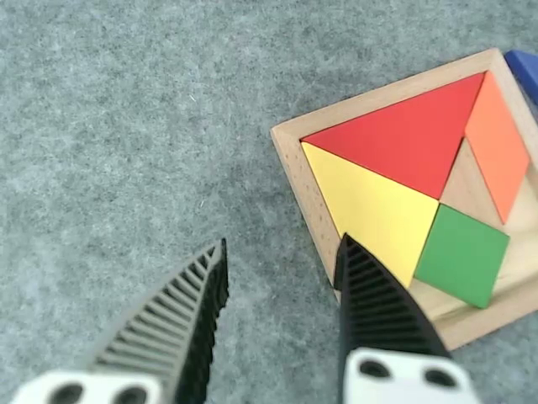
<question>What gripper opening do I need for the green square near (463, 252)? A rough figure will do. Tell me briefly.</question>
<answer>About 32mm across.</answer>
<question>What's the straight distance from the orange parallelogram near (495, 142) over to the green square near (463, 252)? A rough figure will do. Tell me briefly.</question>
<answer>Close to 51mm.</answer>
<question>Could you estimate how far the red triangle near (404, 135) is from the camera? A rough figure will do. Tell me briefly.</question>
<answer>Approximately 166mm.</answer>
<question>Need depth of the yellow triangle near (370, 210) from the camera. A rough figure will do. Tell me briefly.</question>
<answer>161mm or so.</answer>
